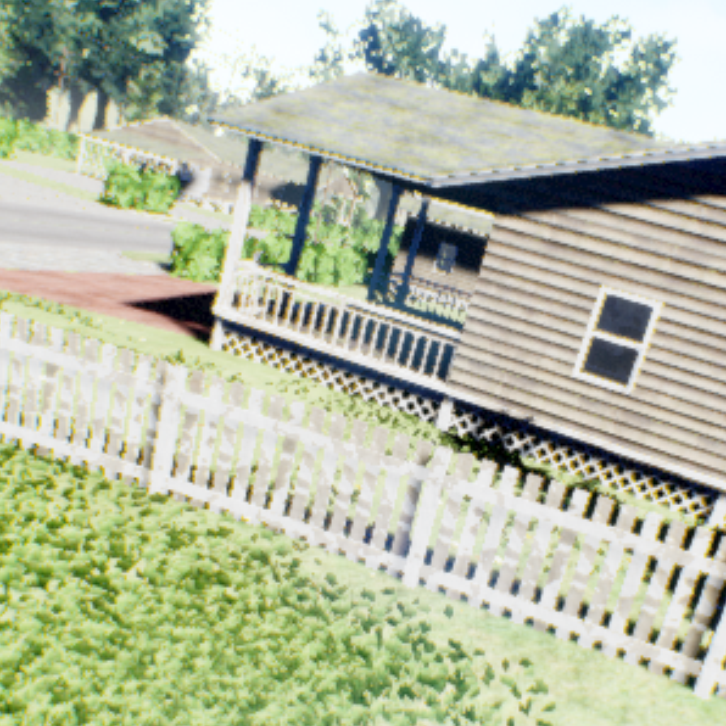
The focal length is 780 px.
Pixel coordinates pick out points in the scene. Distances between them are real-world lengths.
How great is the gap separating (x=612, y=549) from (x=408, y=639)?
1746mm

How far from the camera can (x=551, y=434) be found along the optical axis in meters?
13.5

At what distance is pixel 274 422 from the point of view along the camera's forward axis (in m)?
6.66

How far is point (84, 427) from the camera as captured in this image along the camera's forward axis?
291 inches

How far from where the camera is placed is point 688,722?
5175 millimetres

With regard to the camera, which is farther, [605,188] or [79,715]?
[605,188]

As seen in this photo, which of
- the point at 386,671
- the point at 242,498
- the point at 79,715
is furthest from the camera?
the point at 242,498

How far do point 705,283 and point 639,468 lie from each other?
10.6 ft

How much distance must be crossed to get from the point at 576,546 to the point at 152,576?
4572 mm

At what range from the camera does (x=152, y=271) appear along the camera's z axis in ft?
95.0

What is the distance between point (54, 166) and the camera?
7498 centimetres

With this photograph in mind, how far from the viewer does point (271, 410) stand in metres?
6.70

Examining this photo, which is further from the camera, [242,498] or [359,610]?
[242,498]

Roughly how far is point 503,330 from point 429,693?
31.0 ft

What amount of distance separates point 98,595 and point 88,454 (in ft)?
8.54

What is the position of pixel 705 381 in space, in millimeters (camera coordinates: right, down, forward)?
(5620, 321, 12328)

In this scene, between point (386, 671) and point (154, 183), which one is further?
point (154, 183)

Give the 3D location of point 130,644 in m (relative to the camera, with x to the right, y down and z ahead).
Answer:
(-1.35, 1.67, 4.60)

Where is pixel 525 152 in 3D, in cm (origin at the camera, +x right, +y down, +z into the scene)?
(320, -402, 1527)

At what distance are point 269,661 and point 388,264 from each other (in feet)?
139

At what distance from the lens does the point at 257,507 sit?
22.3ft

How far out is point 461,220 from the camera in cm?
3891

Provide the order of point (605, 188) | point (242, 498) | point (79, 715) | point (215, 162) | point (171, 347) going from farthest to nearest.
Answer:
point (215, 162), point (171, 347), point (605, 188), point (242, 498), point (79, 715)
